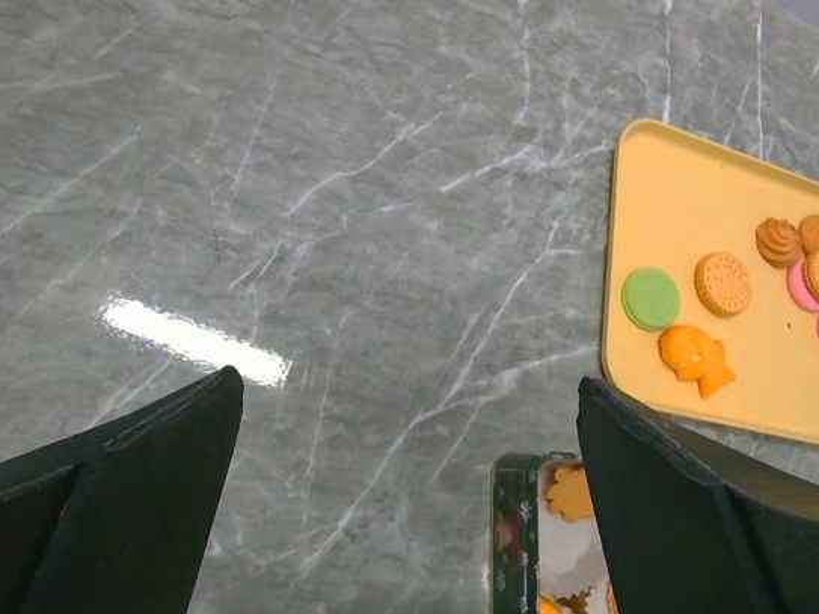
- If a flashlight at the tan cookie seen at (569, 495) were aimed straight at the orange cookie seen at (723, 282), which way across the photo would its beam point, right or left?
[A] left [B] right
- [B]
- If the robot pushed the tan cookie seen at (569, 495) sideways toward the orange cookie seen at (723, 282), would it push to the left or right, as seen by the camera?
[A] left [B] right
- [B]
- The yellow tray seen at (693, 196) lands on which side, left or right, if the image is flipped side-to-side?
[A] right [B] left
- [B]
